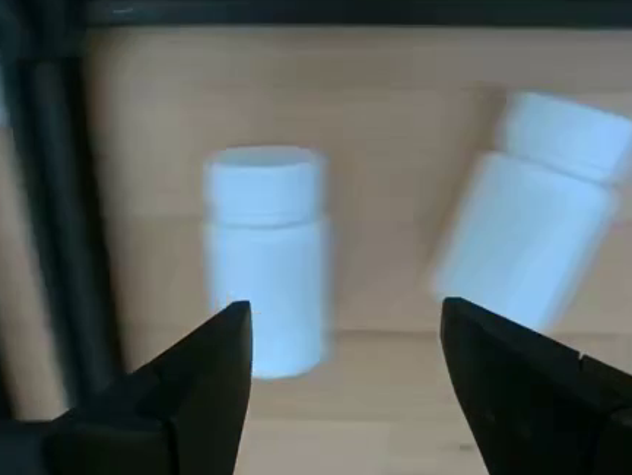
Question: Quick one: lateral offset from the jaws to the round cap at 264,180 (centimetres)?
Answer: left 2.1 cm

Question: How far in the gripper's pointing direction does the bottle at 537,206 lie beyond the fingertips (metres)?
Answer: approx. 0.035 m

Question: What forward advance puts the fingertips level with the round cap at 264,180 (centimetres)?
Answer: approx. 4.7 cm

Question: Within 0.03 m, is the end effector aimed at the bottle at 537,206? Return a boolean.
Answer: false

